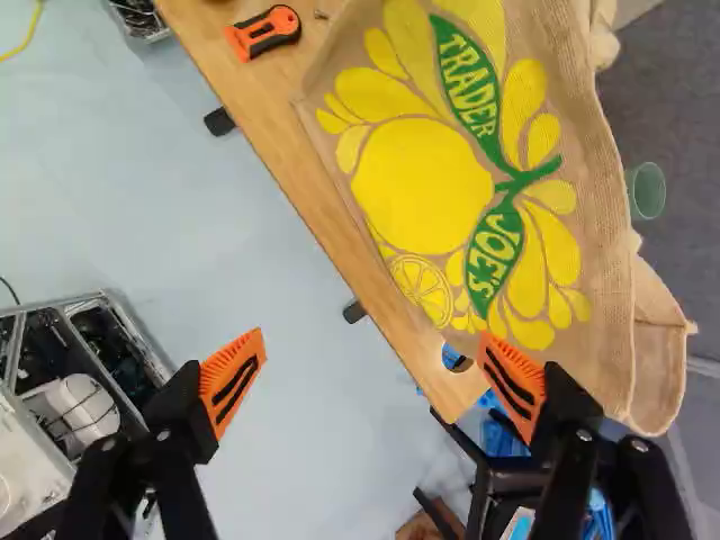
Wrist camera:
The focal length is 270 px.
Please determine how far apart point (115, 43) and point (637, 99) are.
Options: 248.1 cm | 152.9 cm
152.9 cm
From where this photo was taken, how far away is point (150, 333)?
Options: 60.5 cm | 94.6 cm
94.6 cm
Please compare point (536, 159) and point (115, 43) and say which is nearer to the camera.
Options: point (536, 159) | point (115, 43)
point (536, 159)
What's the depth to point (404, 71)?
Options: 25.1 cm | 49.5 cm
25.1 cm
